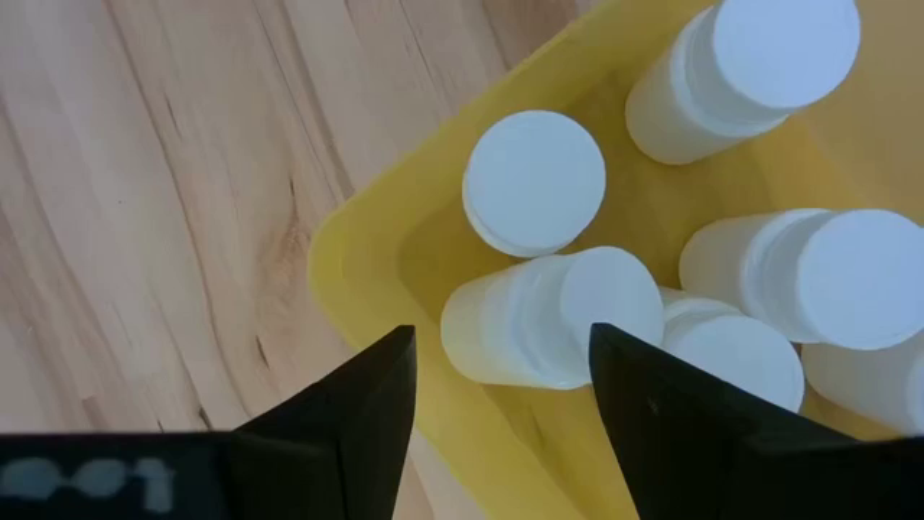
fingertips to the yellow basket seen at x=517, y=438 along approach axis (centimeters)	6.3
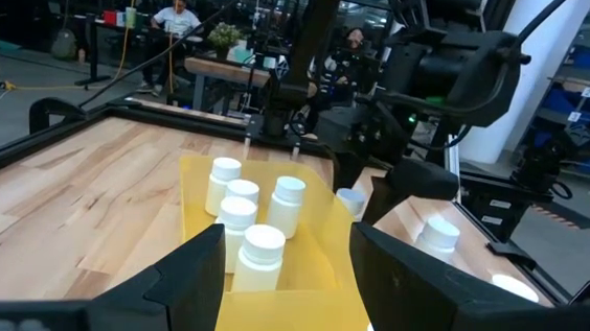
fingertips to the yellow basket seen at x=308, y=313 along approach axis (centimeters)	11.3
